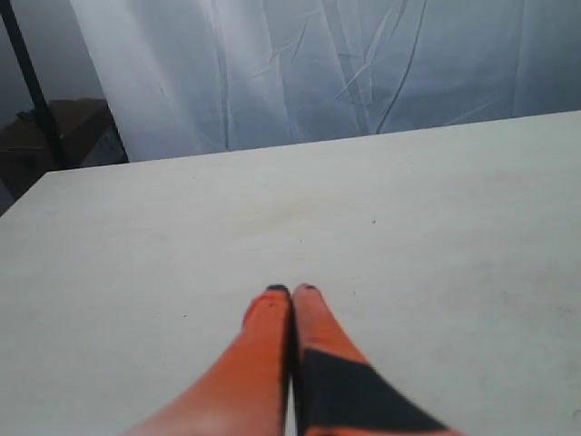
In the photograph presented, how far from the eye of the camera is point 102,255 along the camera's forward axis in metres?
0.502

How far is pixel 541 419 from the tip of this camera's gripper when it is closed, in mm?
251

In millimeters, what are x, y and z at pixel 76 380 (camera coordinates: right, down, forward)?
(-169, 145, 358)

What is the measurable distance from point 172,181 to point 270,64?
0.275 meters

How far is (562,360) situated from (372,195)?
0.267 meters

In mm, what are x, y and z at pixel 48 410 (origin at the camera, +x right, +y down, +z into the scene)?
(-180, 159, 337)

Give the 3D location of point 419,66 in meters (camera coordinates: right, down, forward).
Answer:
(0.224, -0.225, 0.772)

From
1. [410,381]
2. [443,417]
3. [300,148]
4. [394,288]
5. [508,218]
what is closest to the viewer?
[443,417]

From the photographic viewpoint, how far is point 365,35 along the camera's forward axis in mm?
747

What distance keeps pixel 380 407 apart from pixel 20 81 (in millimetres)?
1004

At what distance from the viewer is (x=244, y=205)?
21.91 inches

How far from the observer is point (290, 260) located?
1.484 feet

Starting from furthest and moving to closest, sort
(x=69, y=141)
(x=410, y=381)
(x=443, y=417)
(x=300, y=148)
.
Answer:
(x=69, y=141) > (x=300, y=148) > (x=410, y=381) > (x=443, y=417)

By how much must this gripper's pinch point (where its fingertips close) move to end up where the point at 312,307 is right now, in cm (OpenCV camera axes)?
(0.4, -0.7, -1.8)

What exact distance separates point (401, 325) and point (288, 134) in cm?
52.7

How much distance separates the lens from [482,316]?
0.359m

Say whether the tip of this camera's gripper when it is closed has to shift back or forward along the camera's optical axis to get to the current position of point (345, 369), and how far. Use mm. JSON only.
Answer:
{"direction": "back", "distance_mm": 42}

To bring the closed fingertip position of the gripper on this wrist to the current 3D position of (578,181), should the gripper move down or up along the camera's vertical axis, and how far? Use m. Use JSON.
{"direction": "up", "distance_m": 0.051}

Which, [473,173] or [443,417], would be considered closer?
[443,417]

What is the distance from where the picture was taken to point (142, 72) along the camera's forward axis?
0.765 metres

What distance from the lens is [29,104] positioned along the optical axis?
35.25 inches

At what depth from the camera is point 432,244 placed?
17.51 inches

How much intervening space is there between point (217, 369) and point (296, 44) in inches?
28.92

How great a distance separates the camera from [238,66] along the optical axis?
30.22 inches

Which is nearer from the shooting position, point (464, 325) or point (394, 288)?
point (464, 325)

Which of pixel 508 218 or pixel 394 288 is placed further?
pixel 508 218

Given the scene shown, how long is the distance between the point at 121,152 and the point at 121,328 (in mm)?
649
